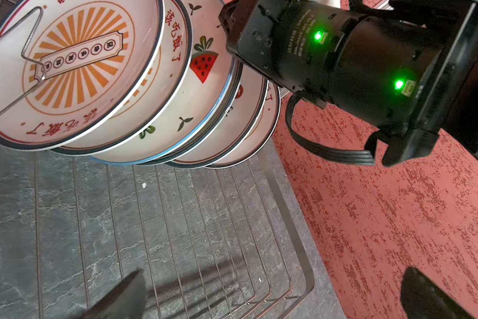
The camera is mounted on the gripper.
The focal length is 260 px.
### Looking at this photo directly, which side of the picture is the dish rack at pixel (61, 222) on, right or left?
Left

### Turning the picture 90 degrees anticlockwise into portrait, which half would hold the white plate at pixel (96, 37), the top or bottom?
Bottom

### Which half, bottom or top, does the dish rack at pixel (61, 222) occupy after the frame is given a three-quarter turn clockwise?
Bottom

